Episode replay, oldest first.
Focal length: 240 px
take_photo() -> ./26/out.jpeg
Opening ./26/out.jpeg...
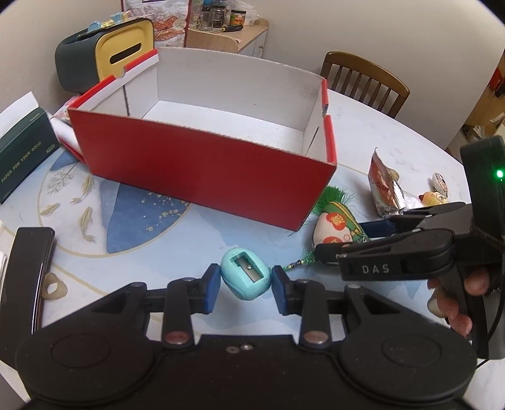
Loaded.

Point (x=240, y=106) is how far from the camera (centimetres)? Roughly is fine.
Around 37 cm

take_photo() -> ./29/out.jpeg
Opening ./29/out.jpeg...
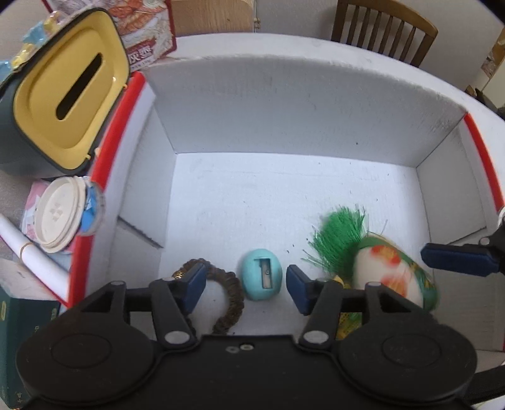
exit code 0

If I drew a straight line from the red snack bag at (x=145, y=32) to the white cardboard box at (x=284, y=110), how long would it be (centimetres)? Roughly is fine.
Around 25 cm

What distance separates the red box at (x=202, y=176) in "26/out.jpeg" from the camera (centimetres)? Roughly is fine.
Around 23 cm

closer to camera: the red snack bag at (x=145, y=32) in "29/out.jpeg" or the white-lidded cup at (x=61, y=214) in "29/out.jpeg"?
The white-lidded cup

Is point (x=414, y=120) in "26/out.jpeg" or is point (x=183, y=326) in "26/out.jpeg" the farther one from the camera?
Point (x=414, y=120) in "26/out.jpeg"

